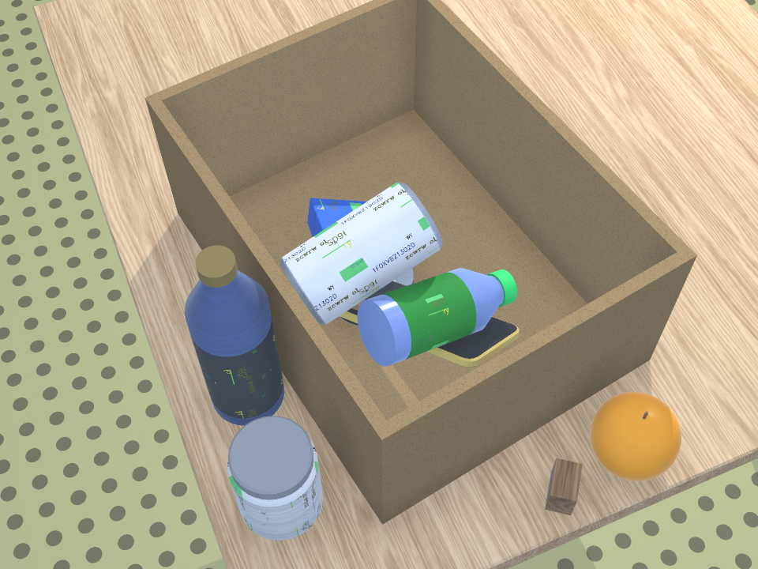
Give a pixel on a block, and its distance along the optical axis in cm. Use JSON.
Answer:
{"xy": [564, 487], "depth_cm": 82.5}

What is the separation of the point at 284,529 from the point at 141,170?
17.76 inches

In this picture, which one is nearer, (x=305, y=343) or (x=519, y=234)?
(x=305, y=343)

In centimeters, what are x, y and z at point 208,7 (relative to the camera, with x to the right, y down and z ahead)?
(-21.1, -34.1, 121.0)

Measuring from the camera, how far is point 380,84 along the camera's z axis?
1.04m

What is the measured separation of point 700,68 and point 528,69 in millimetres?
201

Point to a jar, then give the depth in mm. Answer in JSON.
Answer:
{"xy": [275, 477], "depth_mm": 756}

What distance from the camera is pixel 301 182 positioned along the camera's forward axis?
1050mm

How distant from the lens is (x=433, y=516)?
845 mm

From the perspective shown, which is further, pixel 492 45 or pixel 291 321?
pixel 492 45

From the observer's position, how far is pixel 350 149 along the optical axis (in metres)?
1.07

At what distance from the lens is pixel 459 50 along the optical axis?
3.121 ft

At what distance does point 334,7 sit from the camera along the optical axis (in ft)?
3.96

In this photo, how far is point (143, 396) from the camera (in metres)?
1.76

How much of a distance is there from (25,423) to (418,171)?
1018 millimetres

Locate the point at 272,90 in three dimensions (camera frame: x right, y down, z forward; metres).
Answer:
(-0.104, -0.189, 0.958)

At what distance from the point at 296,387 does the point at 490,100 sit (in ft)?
1.08

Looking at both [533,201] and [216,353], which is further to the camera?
[533,201]

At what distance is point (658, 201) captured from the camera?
3.399 feet
